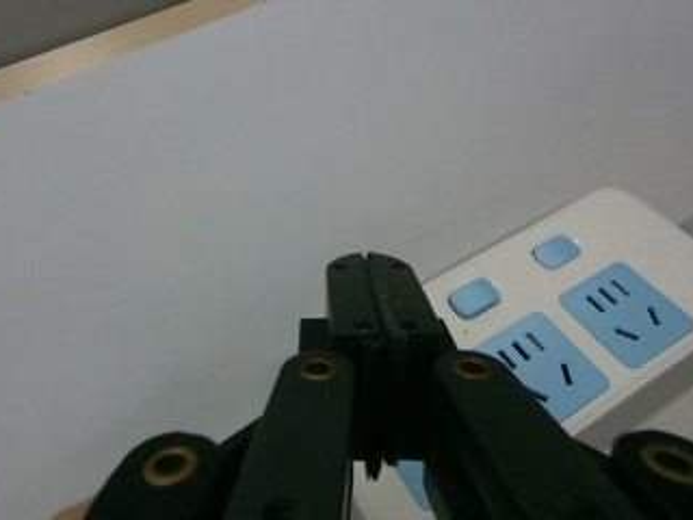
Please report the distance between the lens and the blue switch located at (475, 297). about 7.1 inches
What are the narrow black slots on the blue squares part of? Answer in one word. Outlets
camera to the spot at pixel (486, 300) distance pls about 7.1 inches
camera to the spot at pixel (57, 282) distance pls about 9.1 inches
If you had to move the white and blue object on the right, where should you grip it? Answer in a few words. By its outer white casing, avoiding the slots.
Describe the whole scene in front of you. My black gripper, with brass-coloured rings at its joints, reaches in from the bottom with its fingers closed. To its right is a white casing with blue buttons and blue panels with dark slots. Behind it is a plain pale surface, with a light wood-coloured edge at the top left.
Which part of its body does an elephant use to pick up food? An elephant uses its trunk to pick up food.
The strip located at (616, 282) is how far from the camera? about 7.2 inches
